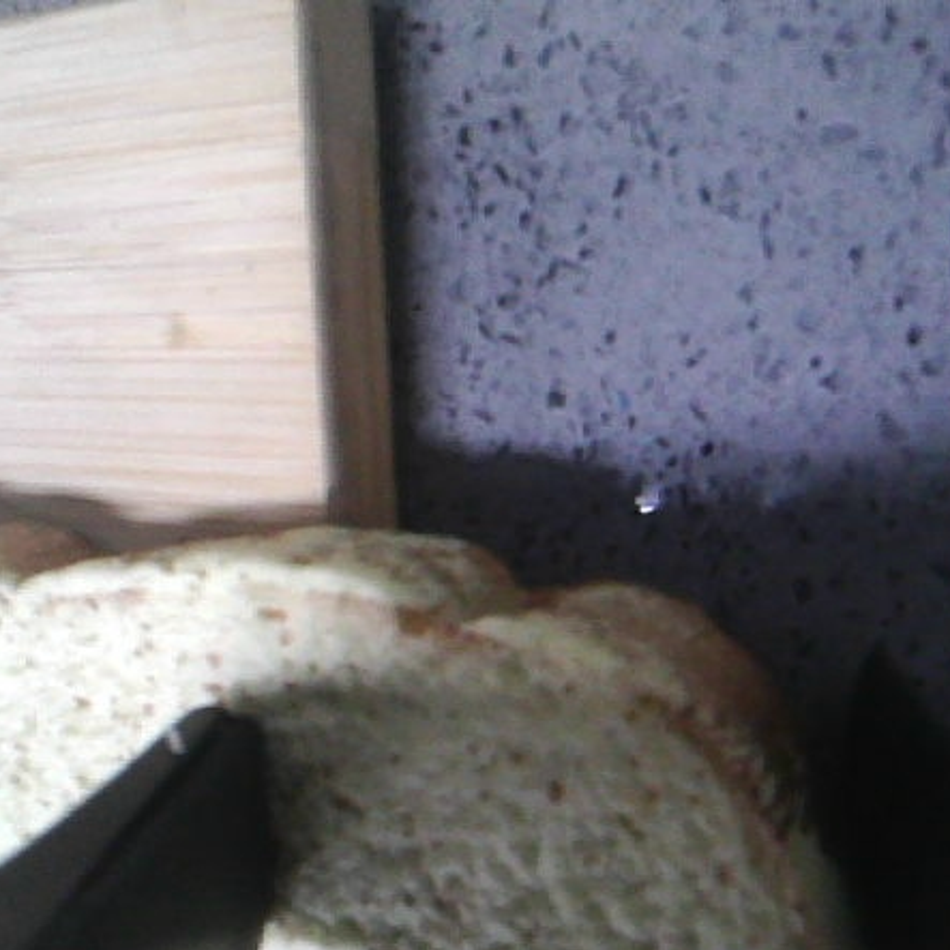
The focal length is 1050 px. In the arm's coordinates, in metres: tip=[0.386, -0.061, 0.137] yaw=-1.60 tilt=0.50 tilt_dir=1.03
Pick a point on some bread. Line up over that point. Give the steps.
Bread: pixel (539, 809)
Spot straight below the gripper: (552, 779)
Gap right in the picture: about 0.001 m
Gap up in the picture: about -0.001 m
Picture right, in the arm's axes = (cos(yaw), sin(yaw)) = (cos(-1.60), sin(-1.60)) = (-0.029, -1.000)
Picture up, in the arm's axes = (-sin(yaw), cos(yaw)) = (1.000, -0.029)
Move = gap right * picture right + gap up * picture up = 0.001 * (-0.029, -1.000) + (-0.001) * (1.000, -0.029) = (-0.001, -0.001) m
Goal = tip + move = (0.386, -0.061) + (-0.001, -0.001) = (0.385, -0.062) m
Distance to move = sqrt((-0.001)^2 + (-0.001)^2) = 0.001 m
Lined up before moving (within 0.02 m)? 0.001 < 0.02, so yes
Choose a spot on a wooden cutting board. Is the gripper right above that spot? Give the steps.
Wooden cutting board: pixel (114, 273)
Spot straight below the gripper: (552, 779)
Gap right in the picture: about -0.067 m
Gap up in the picture: about 0.059 m
Picture right, in the arm's axes = (cos(yaw), sin(yaw)) = (cos(-1.60), sin(-1.60)) = (-0.029, -1.000)
Picture up, in the arm's axes = (-sin(yaw), cos(yaw)) = (1.000, -0.029)
Move = gap right * picture right + gap up * picture up = -0.067 * (-0.029, -1.000) + 0.059 * (1.000, -0.029) = (0.061, 0.065) m
Goal = tip + move = (0.386, -0.061) + (0.061, 0.065) = (0.447, 0.004) m
Distance to move = sqrt(0.061^2 + 0.065^2) = 0.089 m
Lined up (within 0.02 m)? 0.089 >= 0.02, so no
